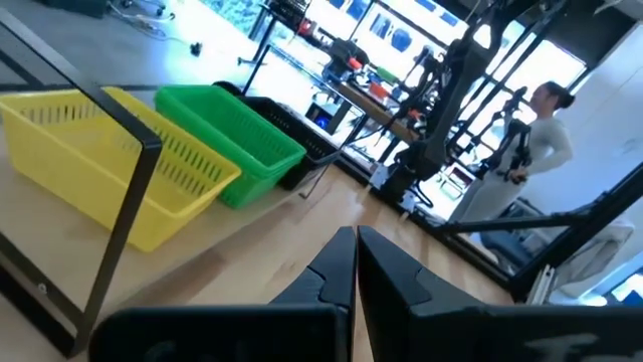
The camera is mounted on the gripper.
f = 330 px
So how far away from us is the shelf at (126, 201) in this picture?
I'd estimate 162 mm.

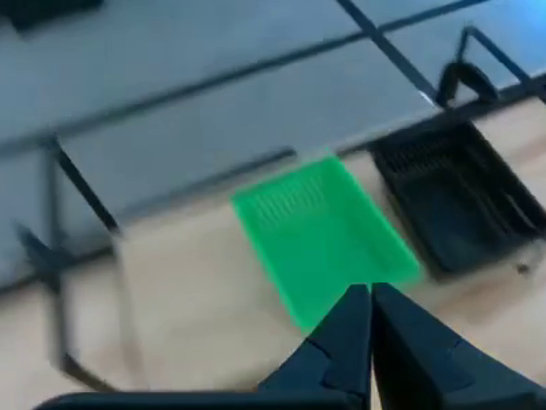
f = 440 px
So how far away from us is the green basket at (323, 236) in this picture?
I'd estimate 453 mm.

